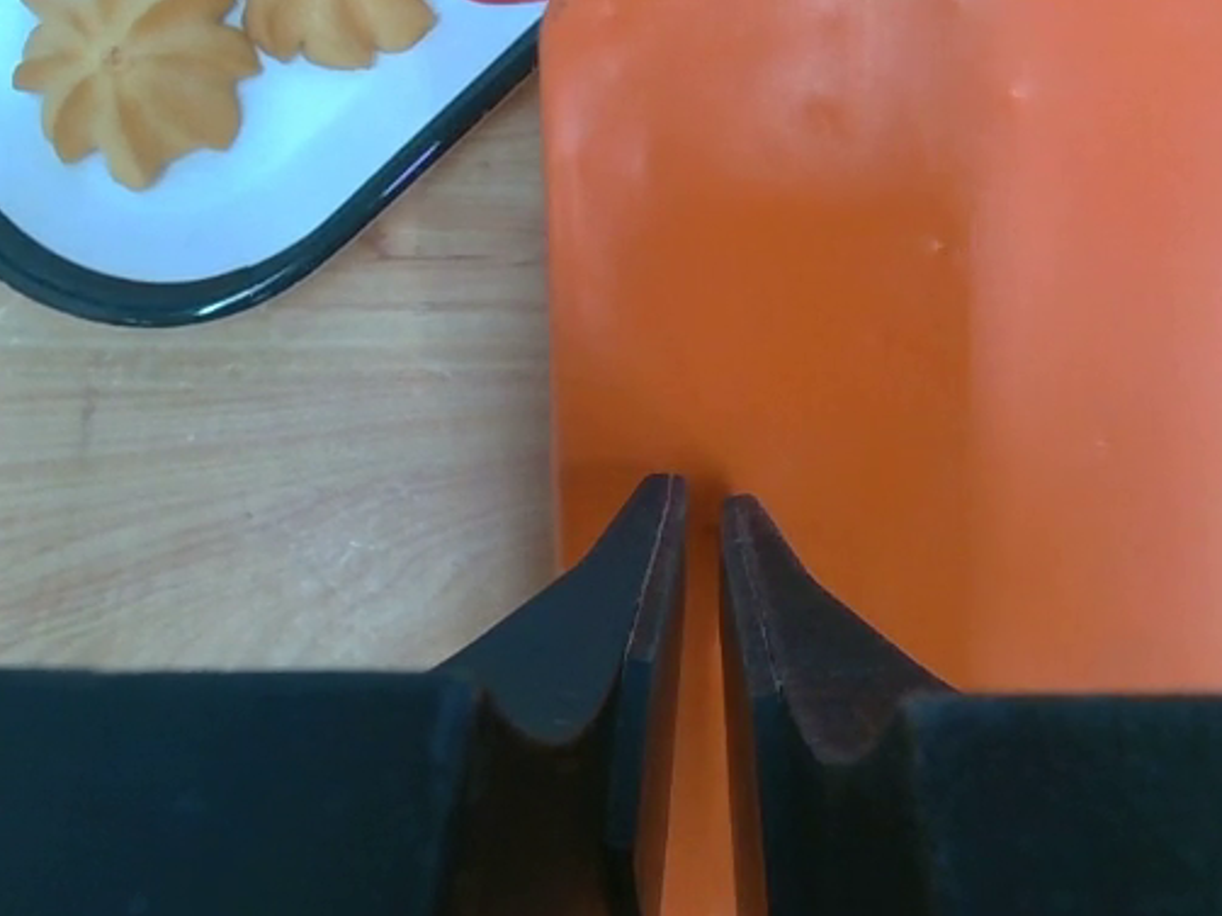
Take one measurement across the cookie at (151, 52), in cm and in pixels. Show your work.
Real span: about 4.2 cm
Edges: (42, 121), (234, 2)
Span in the image = sqrt((234 - 42)^2 + (121 - 2)^2) = 226 px
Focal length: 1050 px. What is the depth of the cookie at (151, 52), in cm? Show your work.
Depth = focal length * real span / span in the image = 1050 * 4.2 / 226 = 19.5 cm
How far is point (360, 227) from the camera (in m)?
0.20
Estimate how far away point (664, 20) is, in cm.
14.8
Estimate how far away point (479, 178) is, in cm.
21.5
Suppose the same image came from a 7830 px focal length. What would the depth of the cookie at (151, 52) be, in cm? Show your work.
Depth = focal length * real span / span in the image = 7830 * 4.2 / 226 = 145.5 cm
